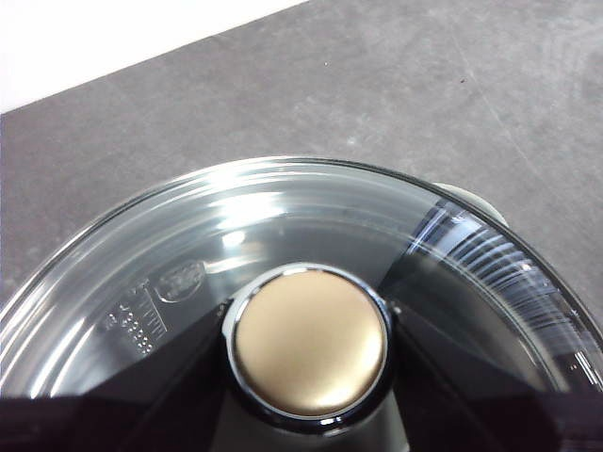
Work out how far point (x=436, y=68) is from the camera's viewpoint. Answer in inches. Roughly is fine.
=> 22 in
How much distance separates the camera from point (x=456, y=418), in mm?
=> 84 mm
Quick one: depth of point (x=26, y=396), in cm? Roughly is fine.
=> 14 cm
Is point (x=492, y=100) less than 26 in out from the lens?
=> yes
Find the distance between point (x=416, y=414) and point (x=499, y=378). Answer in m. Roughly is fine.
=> 0.03 m
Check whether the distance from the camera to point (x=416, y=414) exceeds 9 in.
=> no
